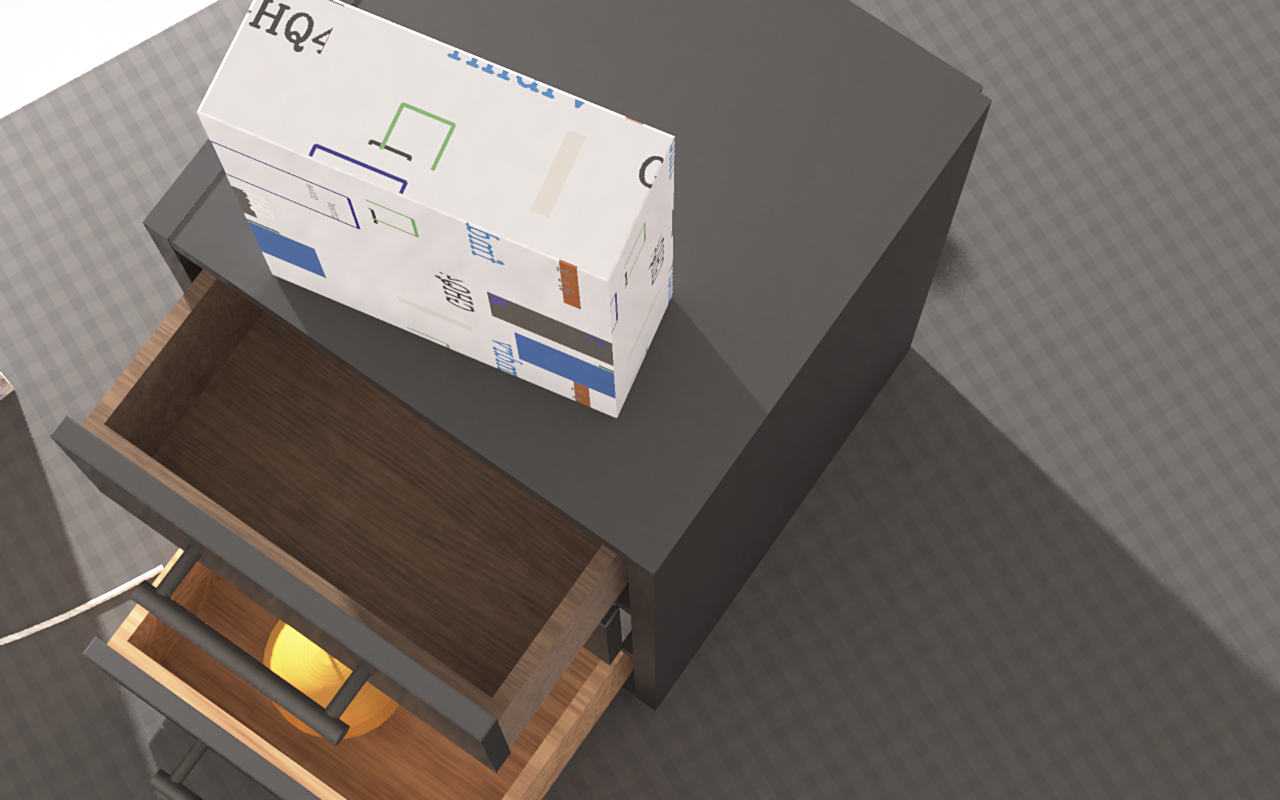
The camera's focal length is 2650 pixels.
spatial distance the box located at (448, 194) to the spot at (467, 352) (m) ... 0.2
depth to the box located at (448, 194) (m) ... 1.0
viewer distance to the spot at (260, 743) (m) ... 1.4
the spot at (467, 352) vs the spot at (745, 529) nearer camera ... spot at (467, 352)
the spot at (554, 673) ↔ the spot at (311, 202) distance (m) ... 0.3
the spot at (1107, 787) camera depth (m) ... 1.5
